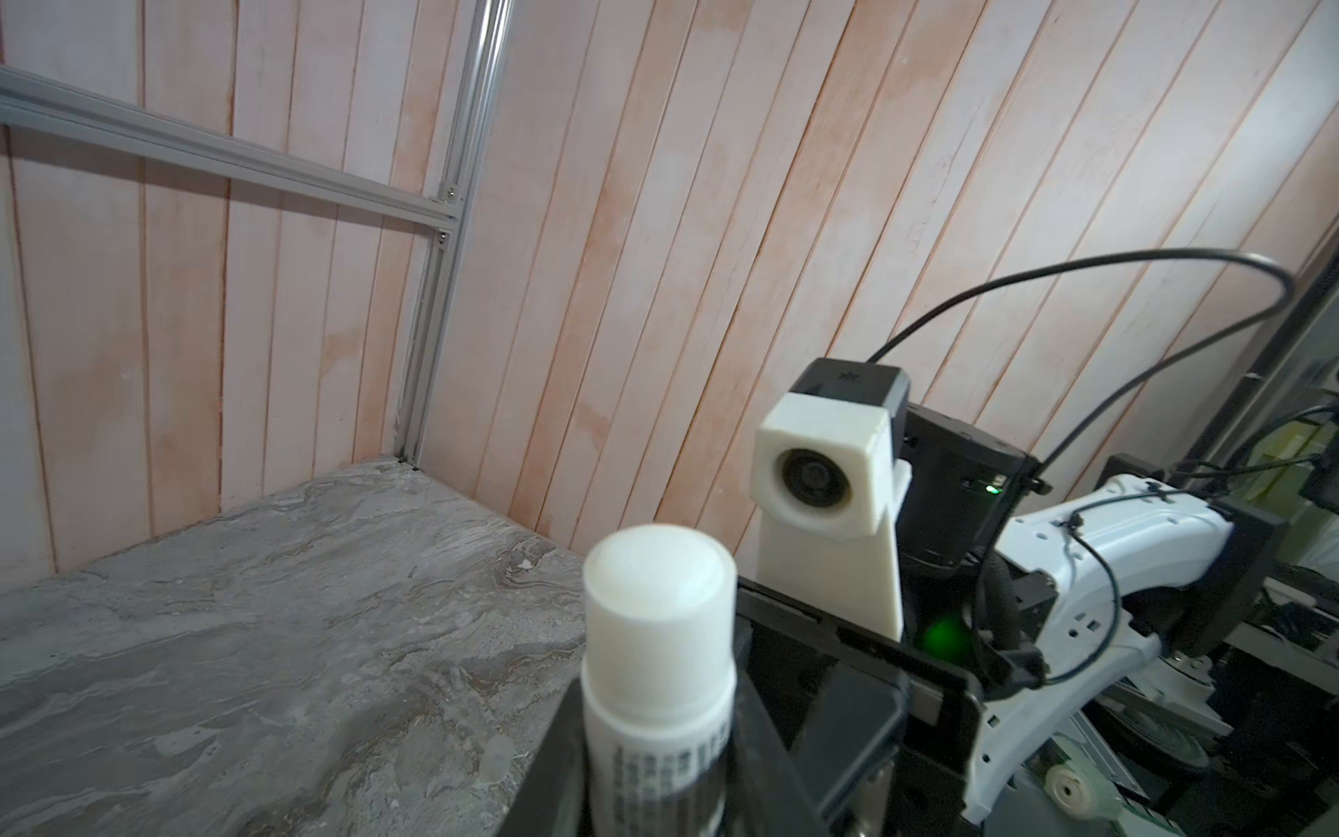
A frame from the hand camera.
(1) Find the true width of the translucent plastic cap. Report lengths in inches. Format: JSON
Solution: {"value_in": 0.9}
